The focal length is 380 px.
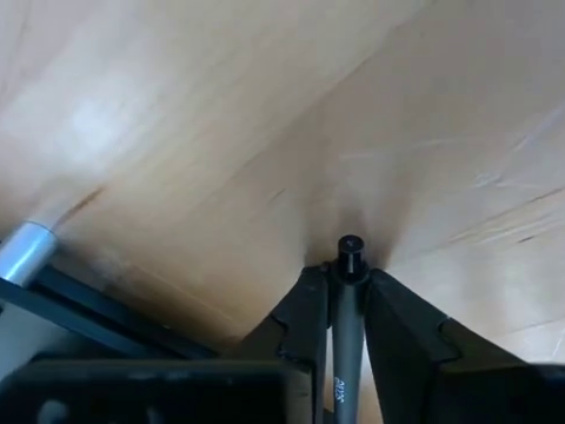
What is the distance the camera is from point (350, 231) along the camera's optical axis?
3.67 inches

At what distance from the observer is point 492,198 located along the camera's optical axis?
0.079 meters

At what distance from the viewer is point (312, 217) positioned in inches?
3.63

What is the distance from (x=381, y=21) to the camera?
0.061 m

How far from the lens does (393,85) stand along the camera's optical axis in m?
0.067

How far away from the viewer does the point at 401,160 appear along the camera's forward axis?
7.7 cm

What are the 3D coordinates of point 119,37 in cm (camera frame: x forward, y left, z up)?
(7.1, 3.0, 3.2)

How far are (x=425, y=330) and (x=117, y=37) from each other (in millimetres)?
77

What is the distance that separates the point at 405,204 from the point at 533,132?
0.028 meters

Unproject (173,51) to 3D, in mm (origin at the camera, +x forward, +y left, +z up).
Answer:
(71, 20, 29)

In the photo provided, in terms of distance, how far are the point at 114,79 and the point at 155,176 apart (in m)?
0.024

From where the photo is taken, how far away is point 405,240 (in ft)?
0.302

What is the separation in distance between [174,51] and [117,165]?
34mm

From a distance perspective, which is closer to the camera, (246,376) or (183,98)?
(246,376)

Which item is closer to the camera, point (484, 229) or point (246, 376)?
point (246, 376)

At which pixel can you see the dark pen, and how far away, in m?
[346,342], 0.104 m

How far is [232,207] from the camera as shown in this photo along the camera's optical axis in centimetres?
9.5

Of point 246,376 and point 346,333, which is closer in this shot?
point 246,376
